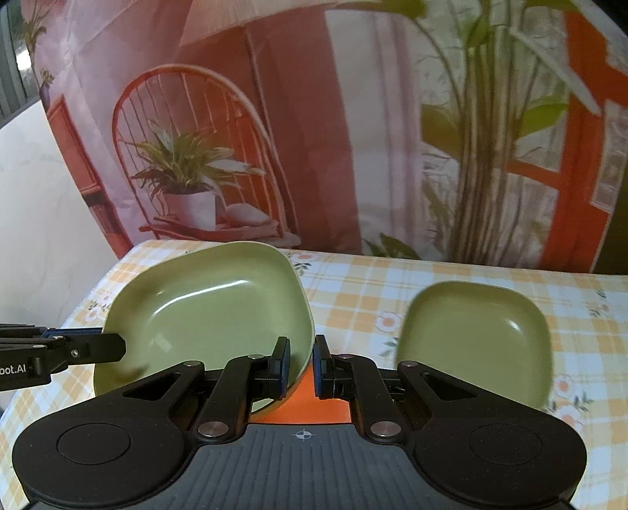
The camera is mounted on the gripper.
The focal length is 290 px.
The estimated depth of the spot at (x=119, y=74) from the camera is 14.7 in.
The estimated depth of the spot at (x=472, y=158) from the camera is 11.5 in.
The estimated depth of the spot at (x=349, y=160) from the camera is 14.6 in.
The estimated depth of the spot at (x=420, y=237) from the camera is 16.1 in.
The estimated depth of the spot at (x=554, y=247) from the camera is 11.7 in.
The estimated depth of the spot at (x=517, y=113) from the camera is 8.9 in.
